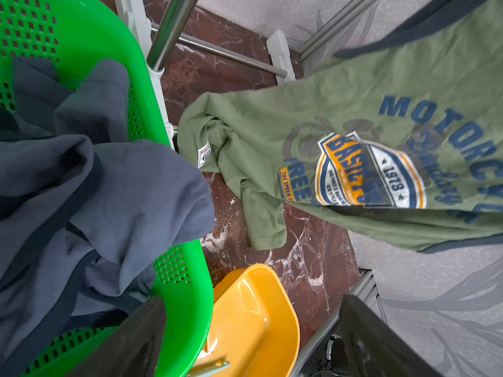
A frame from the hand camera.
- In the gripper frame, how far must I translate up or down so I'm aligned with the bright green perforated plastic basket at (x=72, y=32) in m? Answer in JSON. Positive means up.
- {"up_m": 0.126}
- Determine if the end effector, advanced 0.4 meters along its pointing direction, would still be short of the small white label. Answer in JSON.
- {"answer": false}
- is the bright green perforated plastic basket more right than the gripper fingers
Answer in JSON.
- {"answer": false}
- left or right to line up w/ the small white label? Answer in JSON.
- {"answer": "left"}
